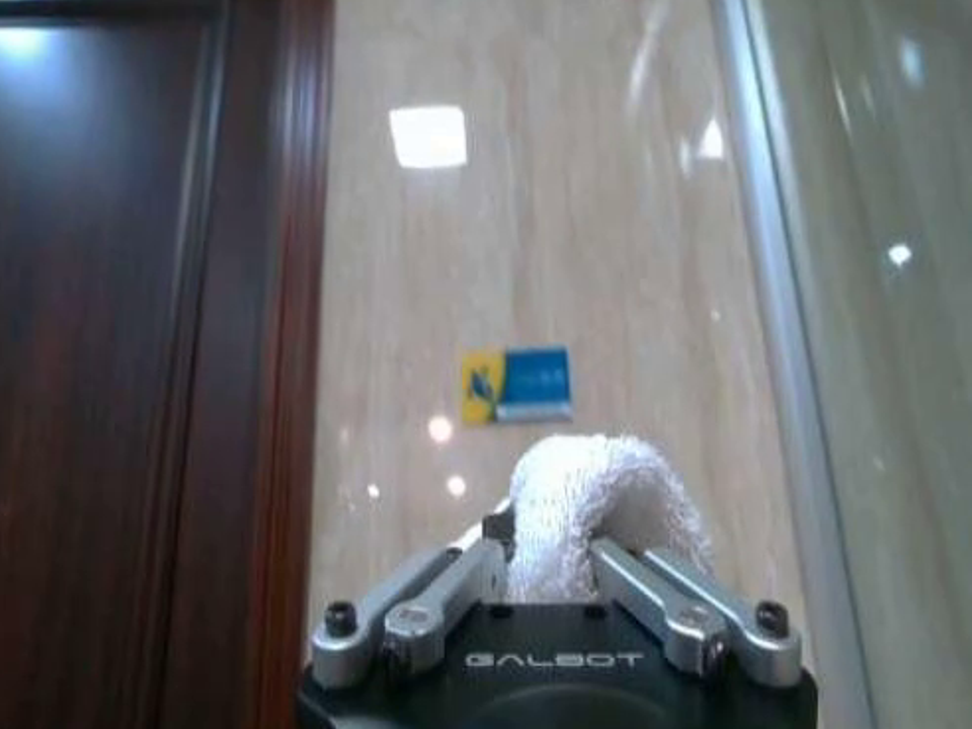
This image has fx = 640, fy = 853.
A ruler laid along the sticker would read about one hundred twelve millimetres.
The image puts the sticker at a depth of six hundred ninety-one millimetres.
